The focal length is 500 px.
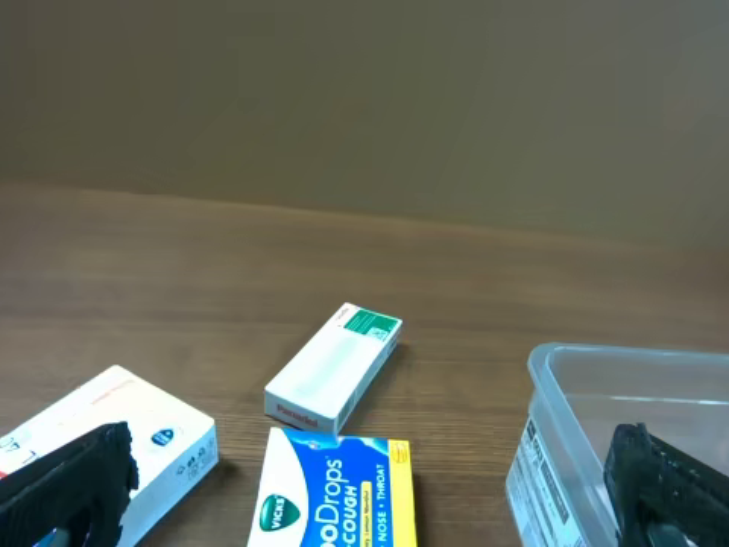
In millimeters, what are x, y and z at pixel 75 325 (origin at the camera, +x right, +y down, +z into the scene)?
(-218, 40, 374)

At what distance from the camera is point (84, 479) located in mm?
80

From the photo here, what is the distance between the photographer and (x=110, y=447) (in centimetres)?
8.8

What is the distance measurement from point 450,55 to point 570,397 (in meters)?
0.40

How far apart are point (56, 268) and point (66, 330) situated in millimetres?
98

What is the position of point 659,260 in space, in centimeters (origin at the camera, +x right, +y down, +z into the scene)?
(37.6, -1.7, 61.7)

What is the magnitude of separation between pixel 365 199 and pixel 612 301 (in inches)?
11.93

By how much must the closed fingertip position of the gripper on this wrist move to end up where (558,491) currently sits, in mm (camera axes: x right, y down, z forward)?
(79, 56, 104)

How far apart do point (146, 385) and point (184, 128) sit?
1.209 ft

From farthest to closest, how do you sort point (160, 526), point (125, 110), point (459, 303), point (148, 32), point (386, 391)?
1. point (125, 110)
2. point (148, 32)
3. point (459, 303)
4. point (386, 391)
5. point (160, 526)

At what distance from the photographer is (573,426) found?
193 millimetres

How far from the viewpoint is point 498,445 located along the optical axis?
318 millimetres

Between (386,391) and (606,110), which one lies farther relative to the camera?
(606,110)

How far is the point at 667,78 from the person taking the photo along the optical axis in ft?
1.80

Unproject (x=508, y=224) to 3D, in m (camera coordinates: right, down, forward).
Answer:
(0.186, -0.064, 0.636)

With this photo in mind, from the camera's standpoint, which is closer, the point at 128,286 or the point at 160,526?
the point at 160,526

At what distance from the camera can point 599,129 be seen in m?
0.58

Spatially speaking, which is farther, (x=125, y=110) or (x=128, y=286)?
(x=125, y=110)

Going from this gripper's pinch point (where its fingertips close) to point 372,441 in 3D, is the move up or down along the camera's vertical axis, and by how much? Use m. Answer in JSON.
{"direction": "down", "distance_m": 0.059}

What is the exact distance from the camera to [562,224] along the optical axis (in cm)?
64.0

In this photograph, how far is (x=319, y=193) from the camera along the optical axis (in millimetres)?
605

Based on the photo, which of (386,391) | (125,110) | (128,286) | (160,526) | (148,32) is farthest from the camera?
(125,110)

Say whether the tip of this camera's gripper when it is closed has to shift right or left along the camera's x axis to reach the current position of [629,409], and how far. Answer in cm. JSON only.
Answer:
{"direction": "right", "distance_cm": 14.6}

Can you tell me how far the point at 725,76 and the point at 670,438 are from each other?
475 mm

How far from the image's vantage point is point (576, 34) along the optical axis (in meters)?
0.52

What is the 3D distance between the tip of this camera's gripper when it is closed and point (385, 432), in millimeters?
233

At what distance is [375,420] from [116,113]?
1.477 ft
